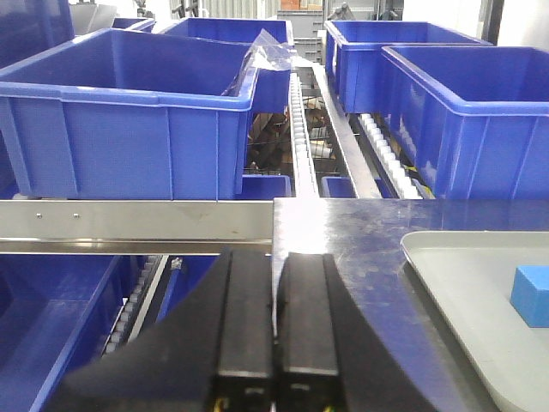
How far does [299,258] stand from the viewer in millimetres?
111

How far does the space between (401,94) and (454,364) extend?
0.580 m

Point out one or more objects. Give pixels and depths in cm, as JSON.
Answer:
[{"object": "shelf rail", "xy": [138, 225], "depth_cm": 61.2}]

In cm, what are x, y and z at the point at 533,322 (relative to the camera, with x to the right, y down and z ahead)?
(20.2, 10.2, 32.2)

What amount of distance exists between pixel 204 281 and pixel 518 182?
1.929 ft

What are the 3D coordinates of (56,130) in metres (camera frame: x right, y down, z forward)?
(-0.270, -0.073, 0.547)

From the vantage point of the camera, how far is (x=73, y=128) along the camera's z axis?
546 mm

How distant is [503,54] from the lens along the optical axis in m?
0.854

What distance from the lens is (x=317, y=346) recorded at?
0.080 meters

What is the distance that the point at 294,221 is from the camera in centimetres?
48.8

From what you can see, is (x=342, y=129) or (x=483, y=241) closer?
(x=483, y=241)

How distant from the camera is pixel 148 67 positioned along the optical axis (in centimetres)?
94.3

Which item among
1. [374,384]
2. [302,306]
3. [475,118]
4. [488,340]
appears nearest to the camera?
[374,384]

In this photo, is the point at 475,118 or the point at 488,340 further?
the point at 475,118

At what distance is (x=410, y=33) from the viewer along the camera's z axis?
1.249 metres

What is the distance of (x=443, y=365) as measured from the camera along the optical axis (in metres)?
0.298

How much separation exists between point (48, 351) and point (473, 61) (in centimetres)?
117.0

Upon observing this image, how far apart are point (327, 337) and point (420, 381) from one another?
0.829 ft
